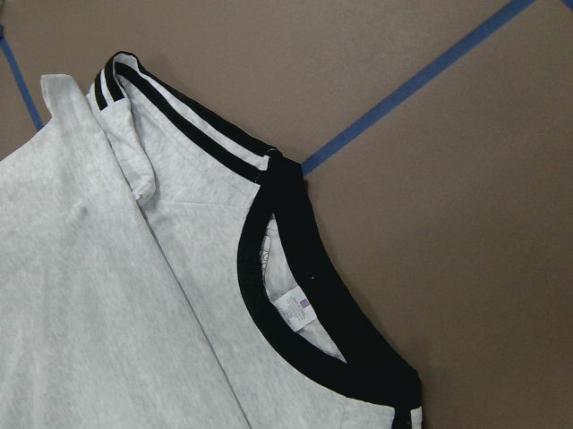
Query: Along the viewing direction, how far away is the surface at 47,35, in cm? Tell me briefly.
Result: The depth of the surface at 47,35 is 43.3 centimetres.
Query: Is it the surface at 81,197 or the surface at 223,371 that's closer to the camera? Answer in a sentence.
Result: Weighing the surface at 81,197 against the surface at 223,371 for camera distance, the nearer is the surface at 223,371.
Query: Please report the distance between the lens and the surface at 158,121. Answer in cm. Answer in a sentence.
Result: From where the picture was taken, the surface at 158,121 is about 36.0 centimetres away.
Query: Quick one: how much further out is the surface at 45,243 than the surface at 327,77, in cm? Answer in a sentence.
Result: Relative to the camera, the surface at 45,243 is deeper than the surface at 327,77 by 8.2 centimetres.
Query: Please verify whether the lens is less than 50 centimetres from the surface at 272,331. (yes/no)
Result: Yes.
Query: distance between the surface at 45,243 and the surface at 158,121, in cm? Answer in a sentence.
Result: The vector from the surface at 45,243 to the surface at 158,121 has a length of 16.2 centimetres.
